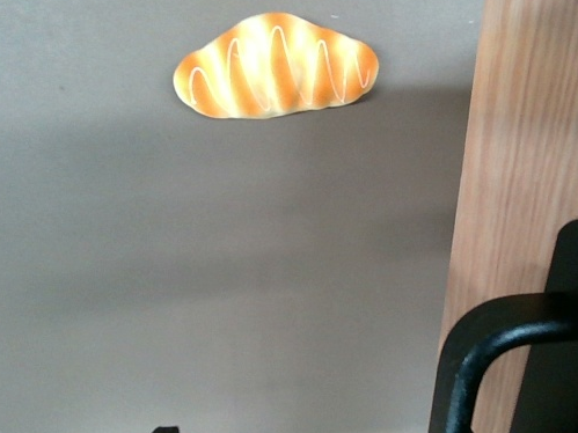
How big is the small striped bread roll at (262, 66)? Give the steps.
Physical size ≈ 12.9 cm
Edges: (174, 81), (370, 48)
Apparent size = sqrt((370 - 174)^2 + (81 - 48)^2) = 199 px
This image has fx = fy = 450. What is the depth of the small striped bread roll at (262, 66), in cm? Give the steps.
Distance from the camera = focal length * physical size / apparent size = 450 * 12.9 / 199 = 29.2 cm
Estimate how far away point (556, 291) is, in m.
0.134
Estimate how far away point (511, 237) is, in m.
0.162
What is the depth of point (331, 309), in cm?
40.5
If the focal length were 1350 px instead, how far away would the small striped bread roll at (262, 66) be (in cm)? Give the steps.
Distance from the camera = focal length * physical size / apparent size = 1350 * 12.9 / 199 = 87.5 cm
